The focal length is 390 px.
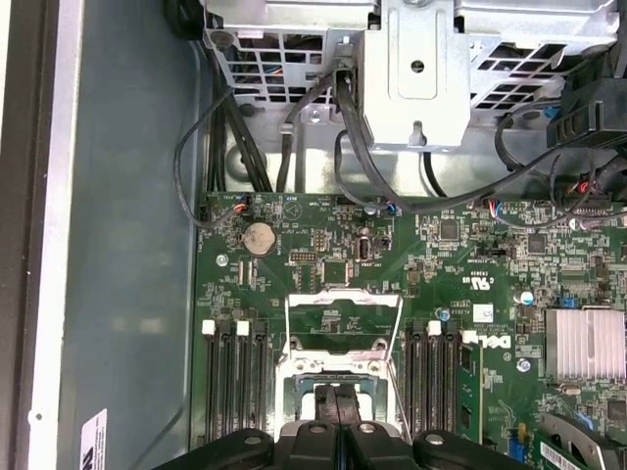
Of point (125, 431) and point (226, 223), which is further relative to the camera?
point (226, 223)

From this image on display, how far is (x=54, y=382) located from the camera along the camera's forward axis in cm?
9.8

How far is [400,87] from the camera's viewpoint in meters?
0.174

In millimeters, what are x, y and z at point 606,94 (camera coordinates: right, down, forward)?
(140, -68, 182)

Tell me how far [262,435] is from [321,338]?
5.84 inches

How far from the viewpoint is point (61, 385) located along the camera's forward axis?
9.9 cm

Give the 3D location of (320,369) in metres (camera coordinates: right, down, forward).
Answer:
(0.006, 0.081, 0.240)

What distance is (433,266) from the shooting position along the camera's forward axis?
251 millimetres

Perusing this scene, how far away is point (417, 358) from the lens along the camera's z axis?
244mm

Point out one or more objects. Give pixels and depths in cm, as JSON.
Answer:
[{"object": "socket", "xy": [333, 360], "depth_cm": 23.8}, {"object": "motherboard", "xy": [323, 245], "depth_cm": 25.0}]

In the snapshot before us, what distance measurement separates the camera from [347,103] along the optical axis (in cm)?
18.5

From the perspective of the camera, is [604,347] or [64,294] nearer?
[64,294]

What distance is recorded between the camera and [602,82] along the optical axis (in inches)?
7.16

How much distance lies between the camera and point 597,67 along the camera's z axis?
18.8 cm

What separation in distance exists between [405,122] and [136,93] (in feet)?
0.383

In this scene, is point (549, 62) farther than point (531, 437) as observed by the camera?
No

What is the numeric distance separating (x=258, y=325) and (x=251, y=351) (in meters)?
0.025

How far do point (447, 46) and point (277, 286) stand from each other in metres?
0.162
